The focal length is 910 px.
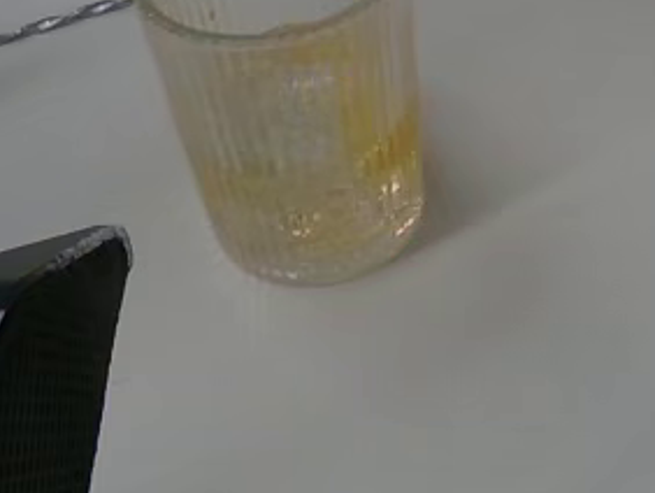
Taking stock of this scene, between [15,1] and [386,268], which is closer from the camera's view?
[386,268]

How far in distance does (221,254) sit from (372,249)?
0.048 meters

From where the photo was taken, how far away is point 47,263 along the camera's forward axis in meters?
0.078

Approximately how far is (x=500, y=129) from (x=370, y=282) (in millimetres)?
73

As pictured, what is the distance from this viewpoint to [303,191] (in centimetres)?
23.9

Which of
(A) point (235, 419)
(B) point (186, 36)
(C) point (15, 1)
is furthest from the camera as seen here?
(C) point (15, 1)

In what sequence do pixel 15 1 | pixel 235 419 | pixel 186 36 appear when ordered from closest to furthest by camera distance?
1. pixel 186 36
2. pixel 235 419
3. pixel 15 1

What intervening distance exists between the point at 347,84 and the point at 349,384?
82 mm

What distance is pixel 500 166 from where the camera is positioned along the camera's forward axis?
0.945 feet

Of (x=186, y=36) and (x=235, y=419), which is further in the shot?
(x=235, y=419)

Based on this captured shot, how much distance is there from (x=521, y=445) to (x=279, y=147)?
0.314ft

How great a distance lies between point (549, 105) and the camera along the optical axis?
0.302 metres

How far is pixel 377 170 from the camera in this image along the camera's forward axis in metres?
0.242

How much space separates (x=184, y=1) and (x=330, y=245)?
0.078m

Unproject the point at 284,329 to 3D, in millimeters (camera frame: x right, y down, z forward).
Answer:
(-12, 23, 261)

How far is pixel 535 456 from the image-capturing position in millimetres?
229

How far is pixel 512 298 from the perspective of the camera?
0.258 meters

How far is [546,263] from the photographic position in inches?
10.39

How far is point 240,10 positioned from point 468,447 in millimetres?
135

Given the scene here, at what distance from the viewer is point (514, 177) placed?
0.285 meters

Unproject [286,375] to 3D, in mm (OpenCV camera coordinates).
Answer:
(-11, 35, 252)

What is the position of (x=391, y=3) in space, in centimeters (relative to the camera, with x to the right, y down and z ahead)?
(1.5, -5.6, 20.7)
